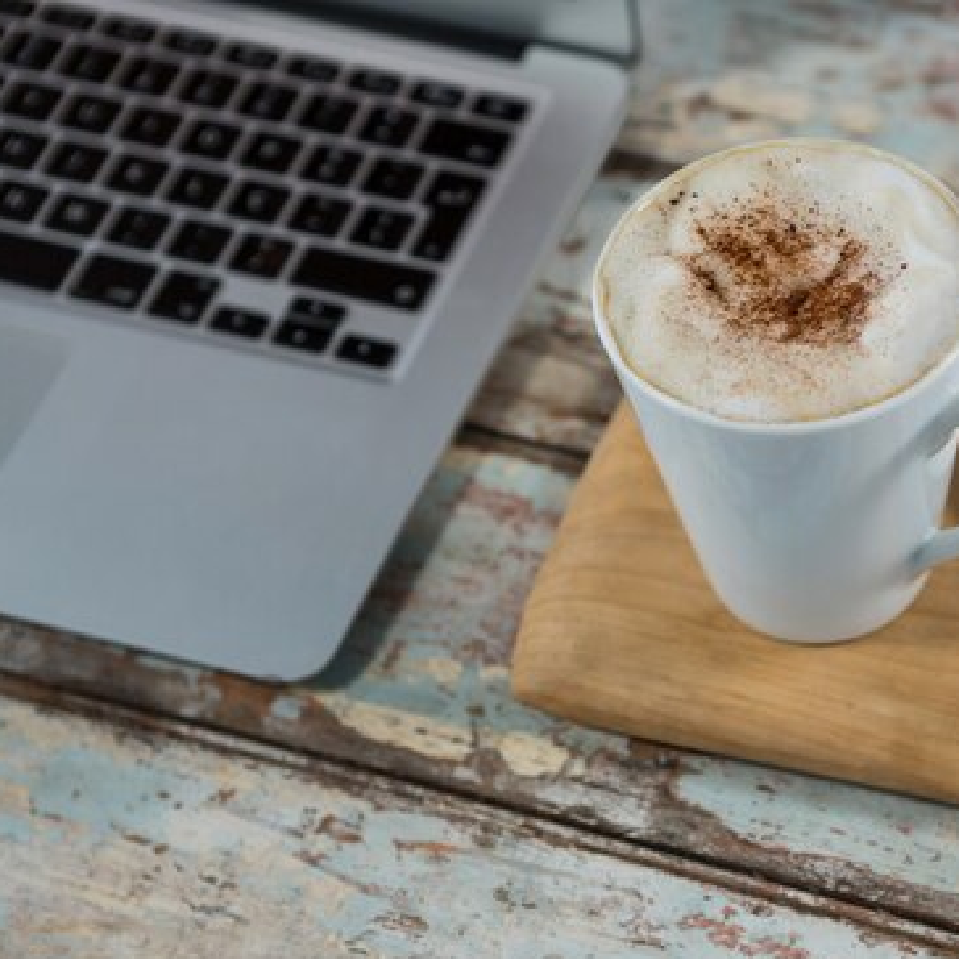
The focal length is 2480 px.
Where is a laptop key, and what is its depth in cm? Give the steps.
Position in the image: (362, 277)
Edges: (296, 267), (430, 291)
Size in the image = √((430 - 296)² + (291 - 267)²) = 136 px
True size ≈ 3.9 cm
Distance from the camera = focal length · true size / size in the image = 2480 · 3.9 / 136 = 71.1 cm
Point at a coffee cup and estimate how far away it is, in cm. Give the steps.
Position in the image: (815, 378)
Edges: (736, 151), (894, 615)
Size in the image = √((894 - 736)² + (615 - 151)²) = 490 px
True size ≈ 11.2 cm
Distance from the camera = focal length · true size / size in the image = 2480 · 11.2 / 490 = 56.7 cm
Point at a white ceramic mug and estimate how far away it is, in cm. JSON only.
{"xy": [841, 483], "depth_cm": 56.7}
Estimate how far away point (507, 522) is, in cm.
69.0
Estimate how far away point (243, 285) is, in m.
0.70
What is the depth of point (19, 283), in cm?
71.3
